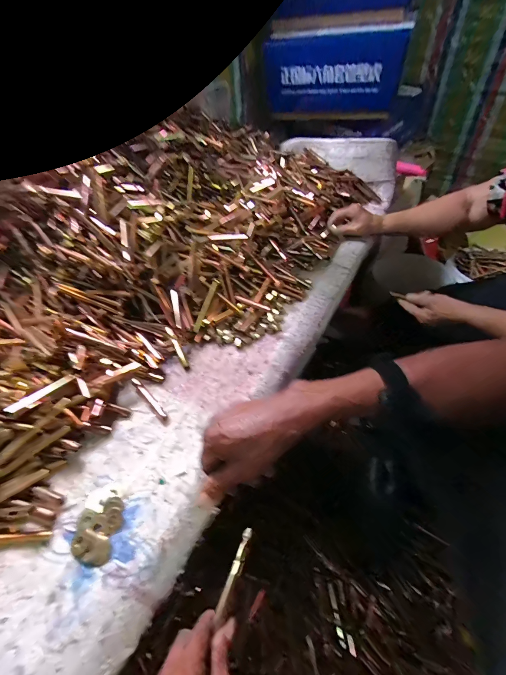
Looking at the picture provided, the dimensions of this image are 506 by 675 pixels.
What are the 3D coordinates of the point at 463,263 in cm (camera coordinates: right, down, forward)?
(73.2, -25.9, 101.3)

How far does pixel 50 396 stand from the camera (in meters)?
0.391

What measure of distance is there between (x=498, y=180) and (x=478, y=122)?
962mm

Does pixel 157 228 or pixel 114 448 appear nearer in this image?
pixel 114 448

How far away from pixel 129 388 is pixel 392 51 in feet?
3.526

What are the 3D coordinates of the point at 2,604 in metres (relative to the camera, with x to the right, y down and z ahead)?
(-0.248, 0.265, 0.289)

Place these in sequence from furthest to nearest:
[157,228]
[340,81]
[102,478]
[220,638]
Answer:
[340,81] > [157,228] > [102,478] > [220,638]

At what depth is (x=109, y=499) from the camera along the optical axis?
34.4 cm

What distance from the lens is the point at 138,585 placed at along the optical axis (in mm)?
289

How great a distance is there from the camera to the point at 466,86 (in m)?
1.176

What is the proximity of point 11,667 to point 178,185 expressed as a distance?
32.08 inches

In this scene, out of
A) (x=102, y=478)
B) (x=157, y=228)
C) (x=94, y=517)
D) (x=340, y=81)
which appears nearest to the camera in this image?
(x=94, y=517)

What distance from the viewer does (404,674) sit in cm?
52.2

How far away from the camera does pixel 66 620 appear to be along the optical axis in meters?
0.274

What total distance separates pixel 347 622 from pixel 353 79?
4.236 feet

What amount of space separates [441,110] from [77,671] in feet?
6.341

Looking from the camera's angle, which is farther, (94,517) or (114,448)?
(114,448)

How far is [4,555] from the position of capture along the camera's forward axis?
314 millimetres

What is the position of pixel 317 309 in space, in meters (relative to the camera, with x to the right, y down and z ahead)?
(0.118, -0.051, 0.528)

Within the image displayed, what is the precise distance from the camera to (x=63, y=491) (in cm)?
35.6

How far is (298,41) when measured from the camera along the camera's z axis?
81.0 cm

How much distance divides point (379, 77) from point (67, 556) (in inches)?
48.23

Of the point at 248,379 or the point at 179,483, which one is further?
the point at 248,379
